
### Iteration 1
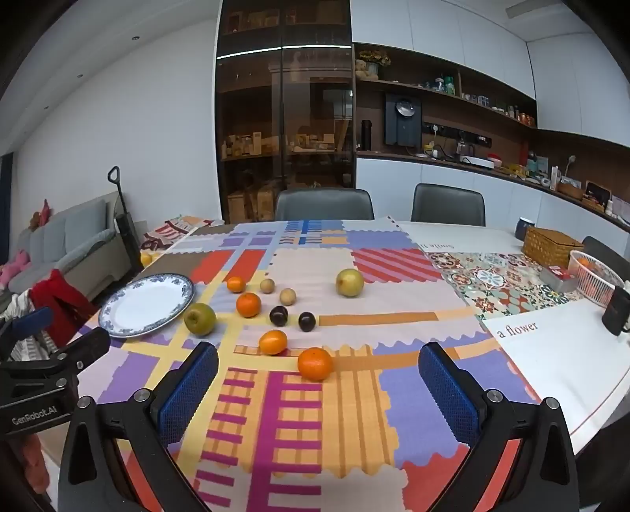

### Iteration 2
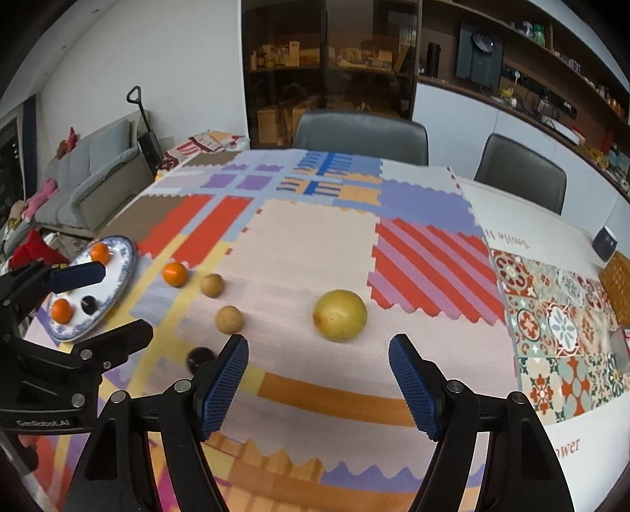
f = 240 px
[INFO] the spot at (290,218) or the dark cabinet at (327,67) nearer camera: spot at (290,218)
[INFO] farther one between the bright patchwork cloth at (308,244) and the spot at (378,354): bright patchwork cloth at (308,244)
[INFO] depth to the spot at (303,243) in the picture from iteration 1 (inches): 25.6
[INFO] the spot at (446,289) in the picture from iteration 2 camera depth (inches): 10.6
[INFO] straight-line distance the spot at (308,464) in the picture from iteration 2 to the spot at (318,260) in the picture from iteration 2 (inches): 8.9
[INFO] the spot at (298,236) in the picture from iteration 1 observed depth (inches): 27.7
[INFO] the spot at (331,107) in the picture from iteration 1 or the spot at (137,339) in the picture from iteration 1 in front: spot at (137,339) in the picture from iteration 1
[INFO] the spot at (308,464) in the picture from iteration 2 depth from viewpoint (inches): 5.8
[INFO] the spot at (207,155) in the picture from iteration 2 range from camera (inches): 23.6
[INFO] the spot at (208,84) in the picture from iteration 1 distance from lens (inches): 49.6
